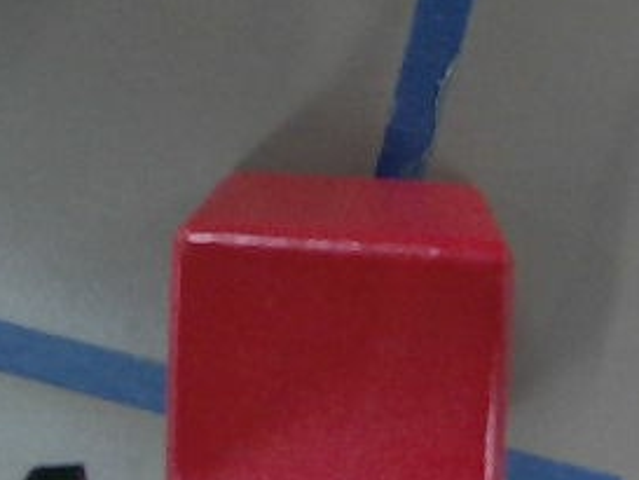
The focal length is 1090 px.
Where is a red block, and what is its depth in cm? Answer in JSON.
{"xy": [340, 303], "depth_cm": 15.5}
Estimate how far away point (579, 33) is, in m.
0.198
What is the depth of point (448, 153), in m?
0.202
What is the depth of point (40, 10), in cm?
20.5
